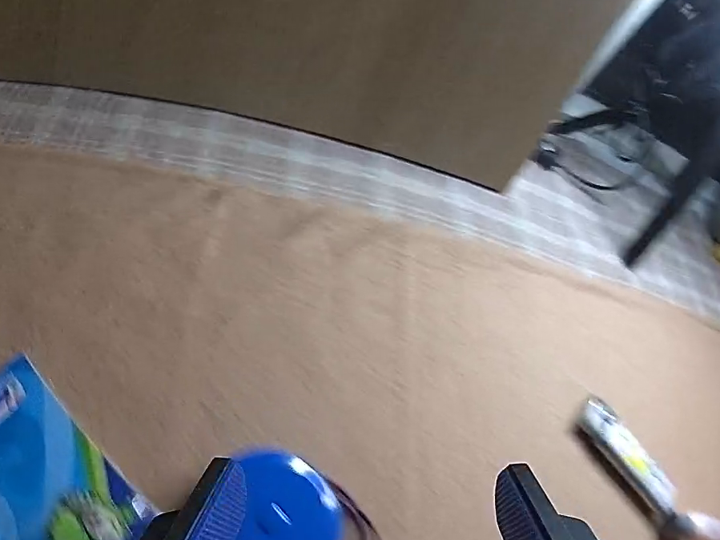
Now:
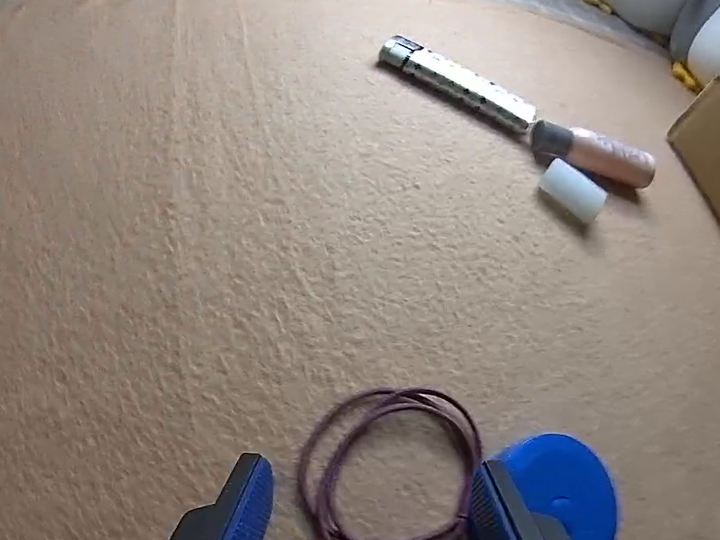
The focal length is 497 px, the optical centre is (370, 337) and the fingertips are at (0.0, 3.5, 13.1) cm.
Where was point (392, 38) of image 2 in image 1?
[592, 400]
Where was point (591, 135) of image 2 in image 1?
[706, 525]
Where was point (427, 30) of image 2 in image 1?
[615, 364]
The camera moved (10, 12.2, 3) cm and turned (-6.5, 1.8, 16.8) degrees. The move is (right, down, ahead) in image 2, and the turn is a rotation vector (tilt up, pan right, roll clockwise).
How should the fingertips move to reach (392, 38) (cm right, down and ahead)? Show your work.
Same point in image 1: (592, 400)
Lens distortion: too large to triangulate
Depth: about 21.5 cm
Right of the camera: about 1.1 cm
Down from the camera: about -14.9 cm
Offset = (right, down, depth) - fingertips = (1.1, -14.9, 21.5) - (0.0, 3.5, 13.1) = (1.1, -18.4, 8.4) cm
Would the fingertips close on that exact spot? no
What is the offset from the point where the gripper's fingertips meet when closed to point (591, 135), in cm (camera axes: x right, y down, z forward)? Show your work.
Same point in image 1: (706, 525)
Lens distortion: too large to triangulate
Depth: about 21.2 cm
Right of the camera: about 10.8 cm
Down from the camera: about -9.9 cm
Offset = (right, down, depth) - fingertips = (10.8, -9.9, 21.2) - (0.0, 3.5, 13.1) = (10.8, -13.4, 8.1) cm
Would the fingertips close on that exact spot? no
